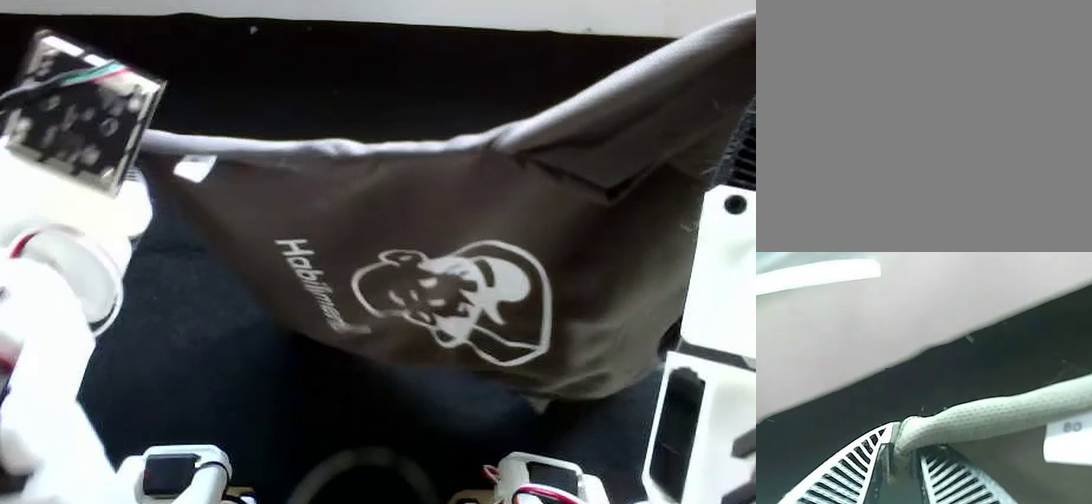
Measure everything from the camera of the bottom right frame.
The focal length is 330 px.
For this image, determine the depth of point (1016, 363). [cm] 62.6 centimetres
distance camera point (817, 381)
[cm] 67.7 centimetres
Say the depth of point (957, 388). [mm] 659 millimetres
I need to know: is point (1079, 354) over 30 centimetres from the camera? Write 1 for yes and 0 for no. 1
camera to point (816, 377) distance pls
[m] 0.668 metres
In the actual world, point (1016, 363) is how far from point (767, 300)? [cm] 44.2 centimetres
